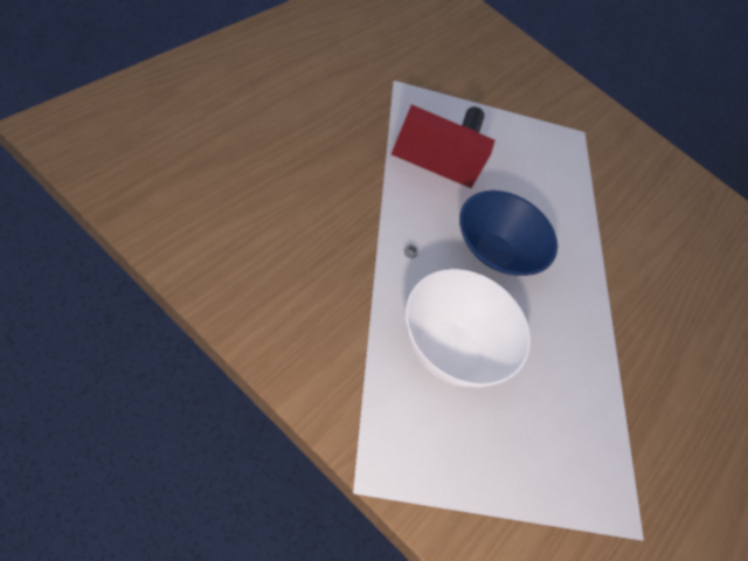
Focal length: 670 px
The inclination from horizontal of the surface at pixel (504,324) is 62 degrees.
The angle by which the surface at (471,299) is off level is 60 degrees.
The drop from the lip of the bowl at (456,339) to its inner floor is 62 mm.
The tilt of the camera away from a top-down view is 37 degrees.
